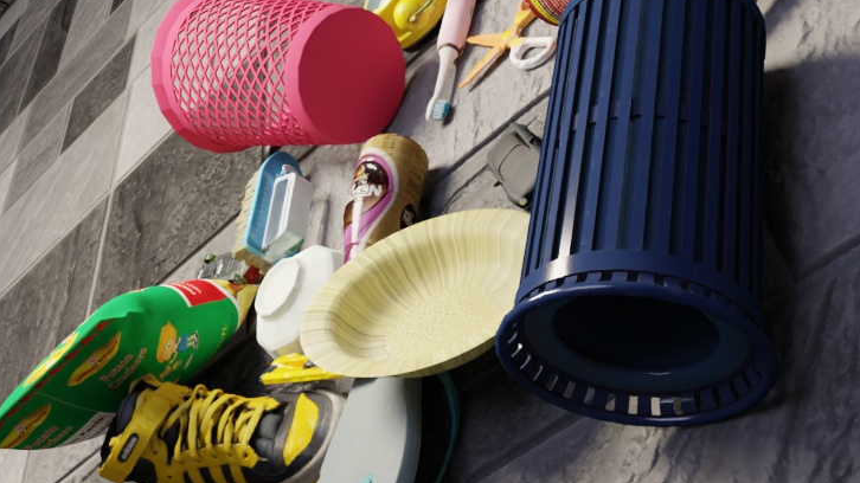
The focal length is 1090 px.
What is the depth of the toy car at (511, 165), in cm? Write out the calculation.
Edge pixels: (525, 125), (508, 200)
True size across the view ≈ 5.6 cm
Apparent size = √((525 − 508)² + (200 − 125)²) = 77 px
Depth = focal length × true size / apparent size = 1090 × 5.6 / 77 = 79.3 cm
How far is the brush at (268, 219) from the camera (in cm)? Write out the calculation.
Edge pixels: (289, 154), (261, 271)
True size across the view ≈ 11.7 cm
Apparent size = √((289 − 261)² + (271 − 154)²) = 120 px
Depth = focal length × true size / apparent size = 1090 × 11.7 / 120 = 106.3 cm
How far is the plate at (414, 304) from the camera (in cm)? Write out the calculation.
Edge pixels: (299, 340), (521, 266)
True size across the view ≈ 15.9 cm
Apparent size = √((521 − 299)² + (340 − 266)²) = 234 px
Depth = focal length × true size / apparent size = 1090 × 15.9 / 234 = 74.1 cm
